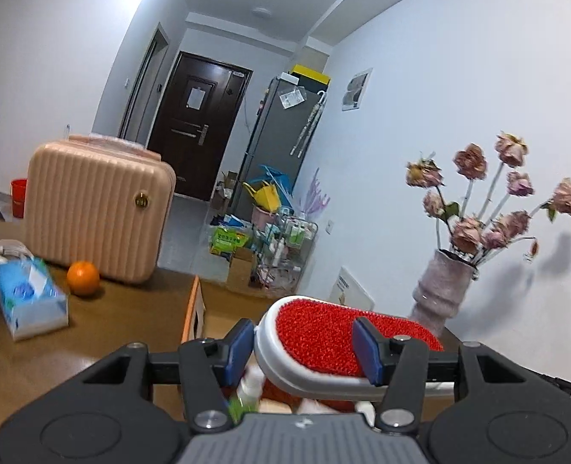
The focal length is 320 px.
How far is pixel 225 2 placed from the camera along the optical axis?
124.59 inches

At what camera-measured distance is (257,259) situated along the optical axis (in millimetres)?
2582

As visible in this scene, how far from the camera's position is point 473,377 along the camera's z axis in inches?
2.72

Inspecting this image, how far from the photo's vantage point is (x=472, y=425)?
0.048 m

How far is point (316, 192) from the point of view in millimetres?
2545

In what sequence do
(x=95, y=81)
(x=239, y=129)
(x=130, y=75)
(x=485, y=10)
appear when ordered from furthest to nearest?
(x=239, y=129), (x=130, y=75), (x=95, y=81), (x=485, y=10)

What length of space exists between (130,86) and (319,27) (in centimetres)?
212.3

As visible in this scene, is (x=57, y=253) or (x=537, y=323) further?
(x=537, y=323)

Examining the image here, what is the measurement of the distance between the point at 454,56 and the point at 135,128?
372.6 centimetres

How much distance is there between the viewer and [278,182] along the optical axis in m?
2.725

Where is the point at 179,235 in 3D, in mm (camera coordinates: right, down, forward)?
(-1067, 31, 3088)

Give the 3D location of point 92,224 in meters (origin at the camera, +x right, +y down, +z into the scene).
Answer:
(-0.355, -0.017, 0.509)

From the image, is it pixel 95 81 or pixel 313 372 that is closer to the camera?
pixel 313 372

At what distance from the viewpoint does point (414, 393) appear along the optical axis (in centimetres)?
6.6

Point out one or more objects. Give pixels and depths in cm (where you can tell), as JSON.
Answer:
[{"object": "pink suitcase", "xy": [92, 205], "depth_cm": 49.9}, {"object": "blue tissue pack", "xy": [30, 295]}]

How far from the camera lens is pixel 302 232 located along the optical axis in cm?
219.0

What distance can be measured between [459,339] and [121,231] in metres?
0.946

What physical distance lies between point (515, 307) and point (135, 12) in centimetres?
312.1
